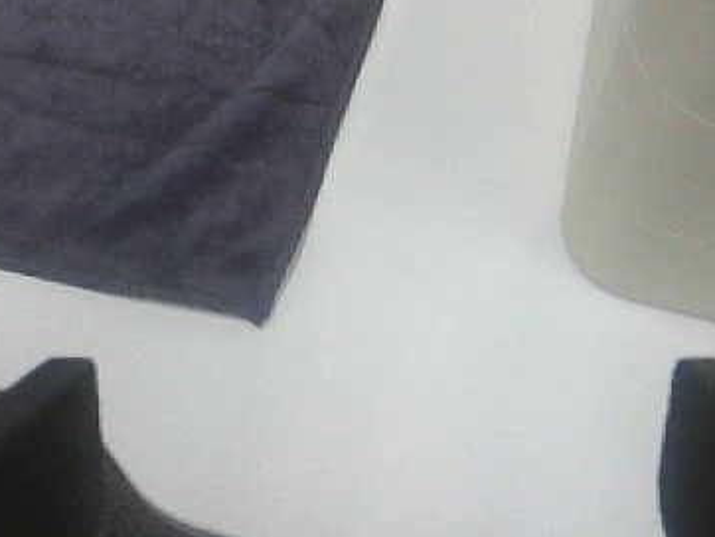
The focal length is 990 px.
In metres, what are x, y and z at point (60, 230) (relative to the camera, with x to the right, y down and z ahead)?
(-0.123, -0.016, 0.414)

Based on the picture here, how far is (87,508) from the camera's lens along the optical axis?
4.65 inches

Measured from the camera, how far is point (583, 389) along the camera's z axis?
394 millimetres

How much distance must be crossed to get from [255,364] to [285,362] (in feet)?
0.04

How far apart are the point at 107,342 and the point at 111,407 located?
26 mm

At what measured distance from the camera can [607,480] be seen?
0.38m

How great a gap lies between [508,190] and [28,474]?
35.3cm

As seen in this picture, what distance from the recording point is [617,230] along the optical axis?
1.210 feet

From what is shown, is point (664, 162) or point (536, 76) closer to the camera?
point (664, 162)

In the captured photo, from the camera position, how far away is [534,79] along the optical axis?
46.1 cm

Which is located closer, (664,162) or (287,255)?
(664,162)

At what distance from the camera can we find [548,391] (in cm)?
39.3

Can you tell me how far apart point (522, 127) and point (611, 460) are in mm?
154

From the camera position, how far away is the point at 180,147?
43.3cm

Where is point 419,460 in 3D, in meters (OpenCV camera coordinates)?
(0.023, 0.072, 0.380)

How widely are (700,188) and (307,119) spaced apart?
18.8 cm

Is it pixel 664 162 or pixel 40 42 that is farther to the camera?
pixel 40 42

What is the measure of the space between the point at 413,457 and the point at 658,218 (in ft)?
0.42

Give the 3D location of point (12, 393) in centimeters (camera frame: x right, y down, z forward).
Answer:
(-3.6, 1.3, 10.7)

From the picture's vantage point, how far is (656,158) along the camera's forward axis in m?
0.32

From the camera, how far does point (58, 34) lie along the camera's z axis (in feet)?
1.51
